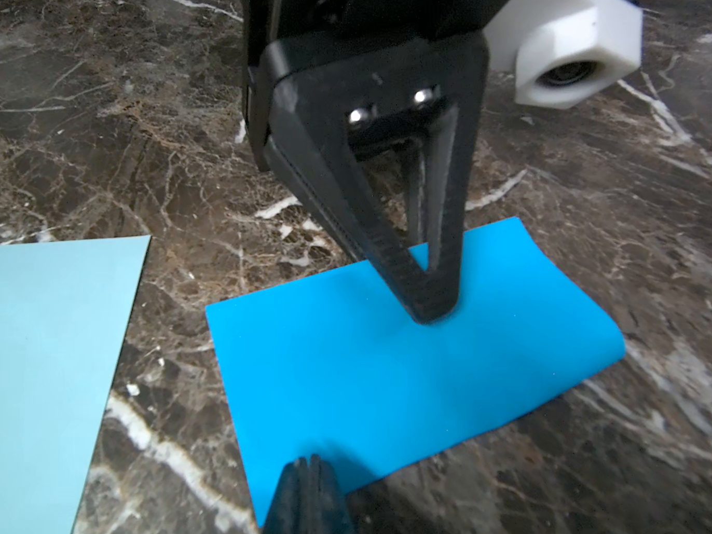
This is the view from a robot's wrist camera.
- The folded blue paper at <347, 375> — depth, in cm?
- I'd estimate 10.6 cm.
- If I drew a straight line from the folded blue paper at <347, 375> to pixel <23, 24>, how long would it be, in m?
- Close to 0.393 m.
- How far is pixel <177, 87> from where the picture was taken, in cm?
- 21.5 cm, roughly.
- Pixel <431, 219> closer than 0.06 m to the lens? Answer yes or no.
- no
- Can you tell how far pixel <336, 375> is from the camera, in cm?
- It's 10.5 cm away.
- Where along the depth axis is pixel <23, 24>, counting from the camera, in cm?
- About 26.2 cm.
